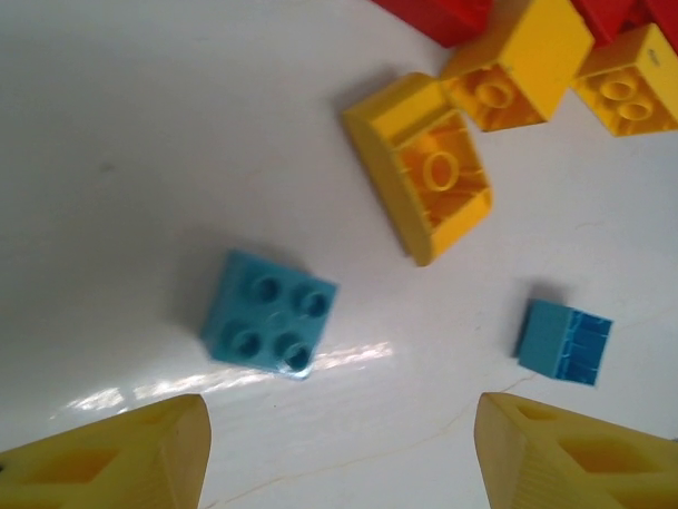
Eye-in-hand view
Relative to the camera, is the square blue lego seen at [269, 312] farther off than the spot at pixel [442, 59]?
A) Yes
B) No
B) No
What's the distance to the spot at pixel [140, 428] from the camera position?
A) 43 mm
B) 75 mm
B) 75 mm
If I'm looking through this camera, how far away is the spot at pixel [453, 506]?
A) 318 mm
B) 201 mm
B) 201 mm
